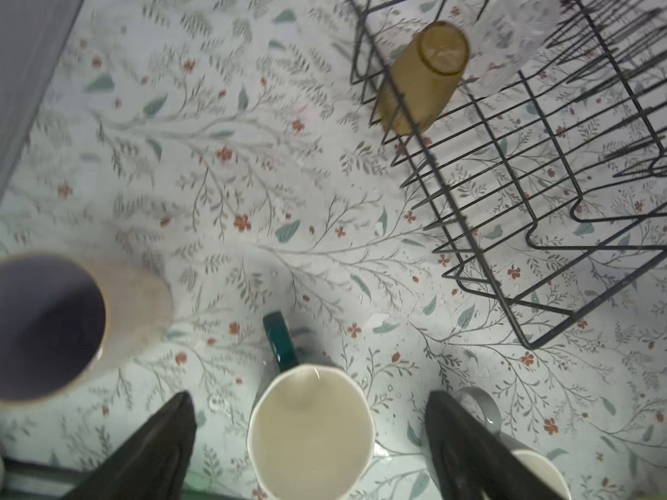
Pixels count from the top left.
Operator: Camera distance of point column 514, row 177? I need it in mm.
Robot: Roughly 363 millimeters from the viewpoint.
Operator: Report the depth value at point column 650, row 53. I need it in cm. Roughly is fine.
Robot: It's 43 centimeters away.
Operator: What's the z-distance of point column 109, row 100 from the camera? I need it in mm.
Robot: I'd estimate 286 millimeters.
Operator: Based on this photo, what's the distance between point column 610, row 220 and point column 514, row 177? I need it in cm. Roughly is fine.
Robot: Straight line: 13 centimeters.
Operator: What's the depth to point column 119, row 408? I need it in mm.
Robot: Depth: 254 millimeters.
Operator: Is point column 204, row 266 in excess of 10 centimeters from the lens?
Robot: yes
